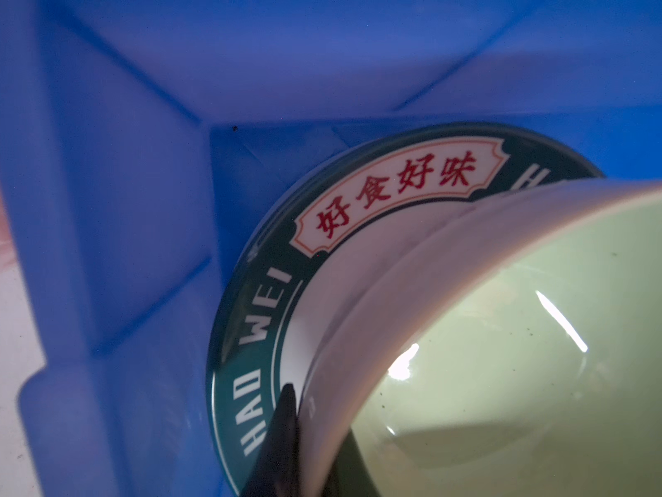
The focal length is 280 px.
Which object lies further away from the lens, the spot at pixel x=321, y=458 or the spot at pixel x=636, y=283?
The spot at pixel x=636, y=283.
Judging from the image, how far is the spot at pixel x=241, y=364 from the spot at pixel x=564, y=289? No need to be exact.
5 in.
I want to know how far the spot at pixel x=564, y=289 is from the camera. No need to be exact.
4 in.
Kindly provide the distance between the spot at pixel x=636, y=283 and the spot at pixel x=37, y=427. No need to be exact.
7 in.
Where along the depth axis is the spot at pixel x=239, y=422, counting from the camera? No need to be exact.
4 in.
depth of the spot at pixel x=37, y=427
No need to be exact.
2 in.
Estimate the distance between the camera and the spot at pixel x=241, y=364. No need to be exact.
4 in.
